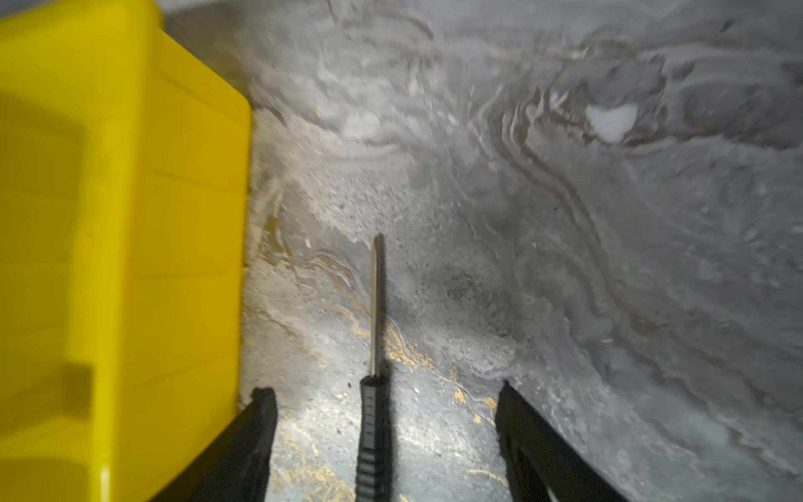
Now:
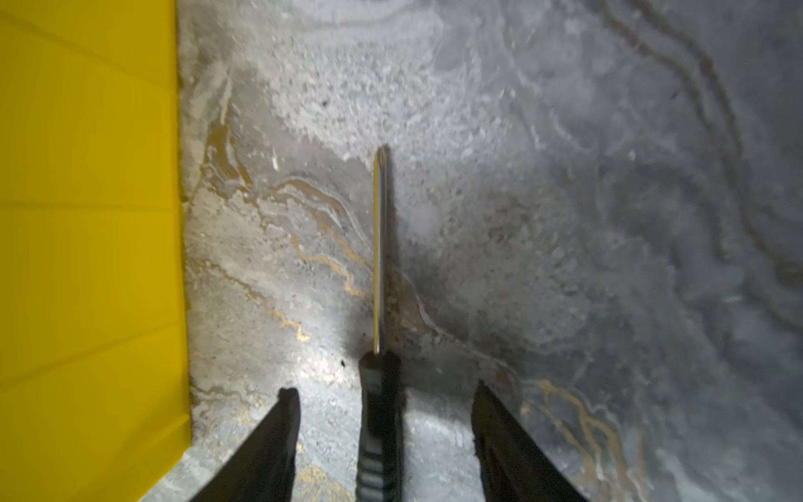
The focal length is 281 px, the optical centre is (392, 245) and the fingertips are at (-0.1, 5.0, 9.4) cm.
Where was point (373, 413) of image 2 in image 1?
[368, 419]
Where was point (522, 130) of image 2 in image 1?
[466, 227]
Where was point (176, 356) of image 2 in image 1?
[231, 377]
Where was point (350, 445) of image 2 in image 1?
[353, 450]
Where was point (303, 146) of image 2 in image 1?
[327, 232]
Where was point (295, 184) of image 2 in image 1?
[321, 257]
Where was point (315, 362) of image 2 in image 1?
[329, 383]
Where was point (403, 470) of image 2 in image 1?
[392, 470]
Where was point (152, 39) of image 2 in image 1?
[236, 168]
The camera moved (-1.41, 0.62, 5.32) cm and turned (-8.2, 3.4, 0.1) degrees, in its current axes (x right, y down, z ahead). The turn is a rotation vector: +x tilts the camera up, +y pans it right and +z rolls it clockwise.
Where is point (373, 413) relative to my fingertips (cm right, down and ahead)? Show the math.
Same point in image 1: (368, 419)
Lens distortion: small
With the camera's turn undone = (368, 419) rotated by (8.2, -3.4, -0.1) degrees = (354, 369)
Disparity in y = 369 - 413 = -44 px
Pixels from centre = 369 - 245 = 124 px
Depth = (focal length × move down - pixels from centre × move ahead) / disparity = (281 × 0.62 - 124 × 5.32) / (-44) = (174.22 - 659.68) / (-44) = -485.46 / (-44) = 11.0 cm
Right of the camera ≈ -0.7 cm
Down from the camera ≈ 6.2 cm
Offset = (right, down, depth) - fingertips = (-0.7, 6.2, 11.0) - (-0.1, 5.0, 9.4) = (-0.6, 1.2, 1.6) cm
Between the fingers? maybe
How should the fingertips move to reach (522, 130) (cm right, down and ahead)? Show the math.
Same point in image 1: (466, 227)
Lens distortion: small
With the camera's turn undone = (466, 227) rotated by (8.2, -3.4, -0.1) degrees = (450, 186)
Disparity in x = 450 - 522 = -72 px
Pixels from centre = 450 - 392 = 58 px
Depth = (focal length × move right - pixels from centre × move ahead) / disparity = (281 × (-1.41) - 58 × 5.32) / (-72) = (-396.21 - 308.56) / (-72) = -704.77 / (-72) = 9.8 cm
Right of the camera ≈ 4.6 cm
Down from the camera ≈ -3.7 cm
Offset = (right, down, depth) - fingertips = (4.6, -3.7, 9.8) - (-0.1, 5.0, 9.4) = (4.7, -8.7, 0.4) cm
Between the fingers? no
